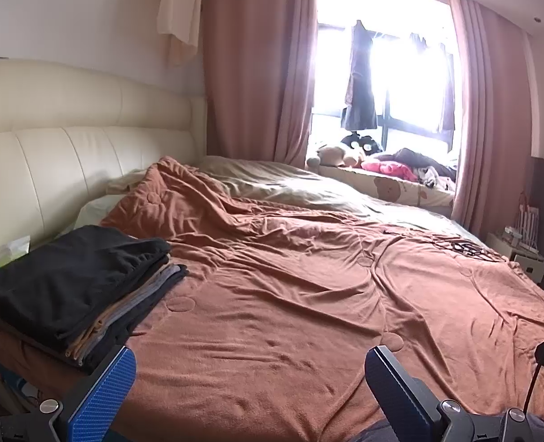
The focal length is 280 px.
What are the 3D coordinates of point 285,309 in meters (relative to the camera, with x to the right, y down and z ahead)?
(0.027, 0.164, 0.497)

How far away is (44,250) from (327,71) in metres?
2.315

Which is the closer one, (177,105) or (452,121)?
(177,105)

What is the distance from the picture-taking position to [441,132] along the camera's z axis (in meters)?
2.027

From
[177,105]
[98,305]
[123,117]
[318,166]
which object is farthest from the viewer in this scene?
[318,166]

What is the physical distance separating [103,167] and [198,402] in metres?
0.899

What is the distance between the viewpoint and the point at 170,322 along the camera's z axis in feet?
1.368

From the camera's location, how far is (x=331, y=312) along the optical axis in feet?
1.658

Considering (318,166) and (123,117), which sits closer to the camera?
(123,117)

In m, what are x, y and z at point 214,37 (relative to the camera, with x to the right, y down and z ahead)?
(-0.352, -1.276, 1.573)

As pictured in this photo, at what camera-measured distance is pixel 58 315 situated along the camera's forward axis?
0.821ft

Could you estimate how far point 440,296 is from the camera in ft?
1.971

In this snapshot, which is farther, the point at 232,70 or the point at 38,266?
the point at 232,70

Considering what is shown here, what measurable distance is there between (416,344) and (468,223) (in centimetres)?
170.0

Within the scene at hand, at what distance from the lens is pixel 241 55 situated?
1.595m

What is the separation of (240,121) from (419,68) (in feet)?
5.591

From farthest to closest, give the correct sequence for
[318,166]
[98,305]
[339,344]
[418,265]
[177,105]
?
1. [318,166]
2. [177,105]
3. [418,265]
4. [339,344]
5. [98,305]

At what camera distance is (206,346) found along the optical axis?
372 millimetres

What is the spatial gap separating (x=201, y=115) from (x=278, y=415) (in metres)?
1.767

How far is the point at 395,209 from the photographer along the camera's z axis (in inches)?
63.45

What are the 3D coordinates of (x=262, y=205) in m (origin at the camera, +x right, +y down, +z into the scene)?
(-0.042, -0.070, 1.211)

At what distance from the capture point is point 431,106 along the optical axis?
6.773 feet

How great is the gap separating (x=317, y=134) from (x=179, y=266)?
1.968m
